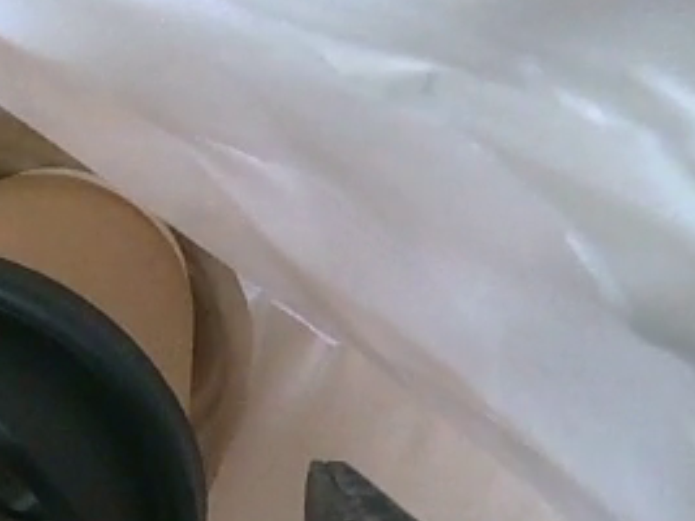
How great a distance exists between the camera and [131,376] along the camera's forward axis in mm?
157

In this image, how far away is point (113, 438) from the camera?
155 mm

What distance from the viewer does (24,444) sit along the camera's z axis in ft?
0.451

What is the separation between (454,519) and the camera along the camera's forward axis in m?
0.314
